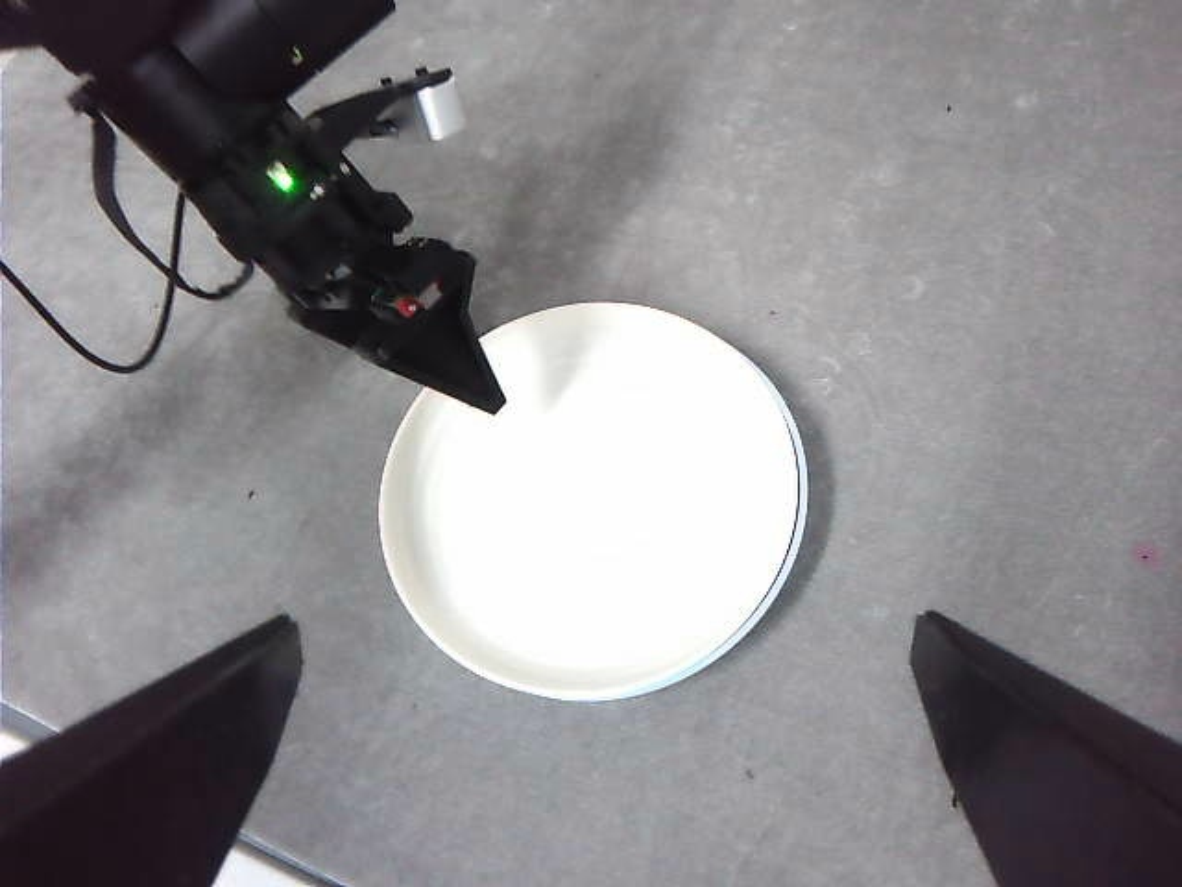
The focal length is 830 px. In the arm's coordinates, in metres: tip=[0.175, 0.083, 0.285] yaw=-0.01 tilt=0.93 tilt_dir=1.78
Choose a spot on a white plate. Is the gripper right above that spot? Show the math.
White plate: pixel (593, 507)
Going straight down, the gripper lands at: (786, 826)
Offset right in the picture: about -0.081 m
Offset up in the picture: about 0.149 m
Picture right, in the arm's axes = (cos(yaw), sin(yaw)) = (cos(-0.01), sin(-0.01)) = (1.000, -0.010)
Picture up, in the arm's axes = (-sin(yaw), cos(yaw)) = (0.010, 1.000)
Move = offset right * picture right + offset up * picture up = -0.081 * (1.000, -0.010) + 0.149 * (0.010, 1.000) = (-0.080, 0.150) m
New position = tip + move = (0.175, 0.083) + (-0.080, 0.150) = (0.095, 0.233) m
Distance to move = sqrt((-0.080)^2 + 0.150^2) = 0.170 m
Lined up (within 0.02 m)? 0.170 >= 0.02, so no
